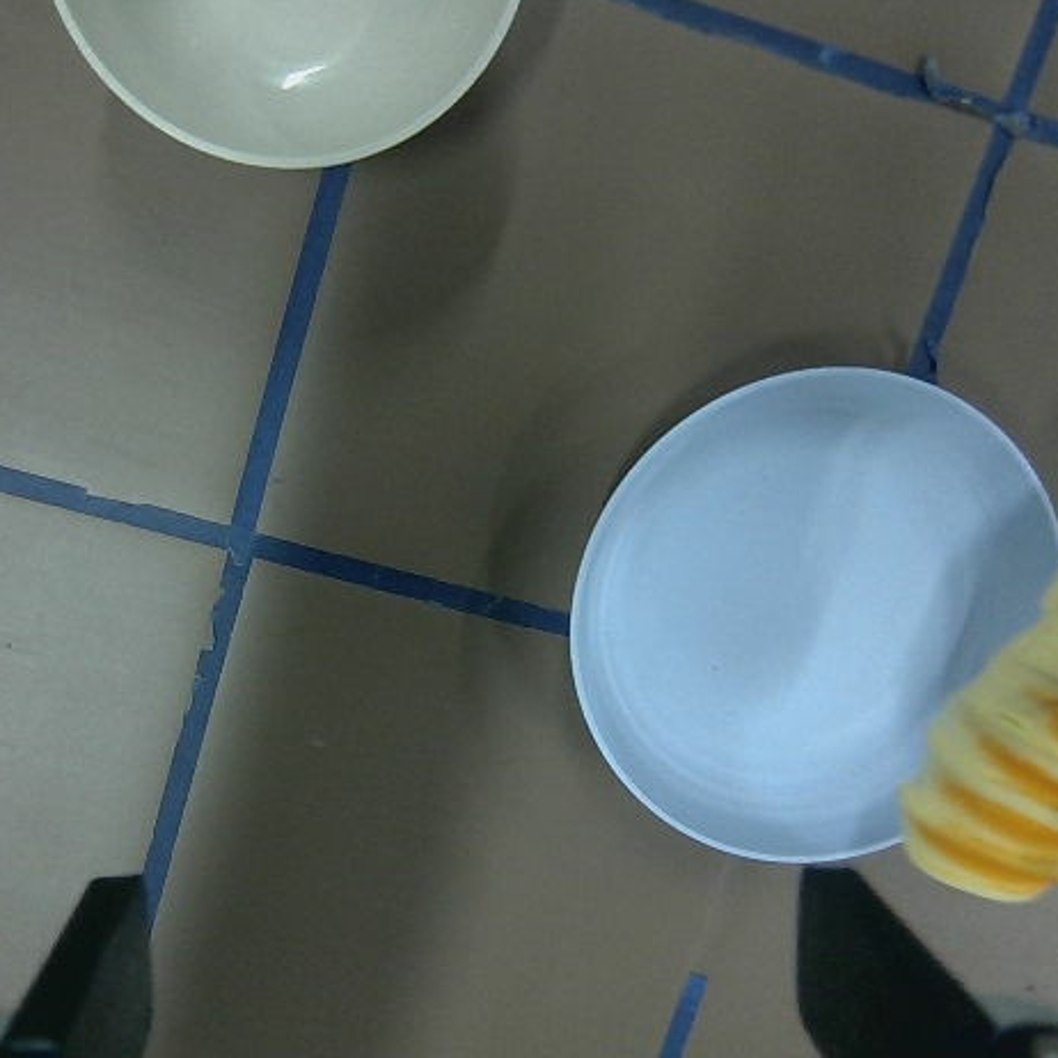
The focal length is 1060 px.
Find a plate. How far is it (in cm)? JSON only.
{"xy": [827, 548], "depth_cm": 44.0}
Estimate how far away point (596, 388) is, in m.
0.42
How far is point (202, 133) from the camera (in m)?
0.34
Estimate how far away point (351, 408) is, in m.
0.42
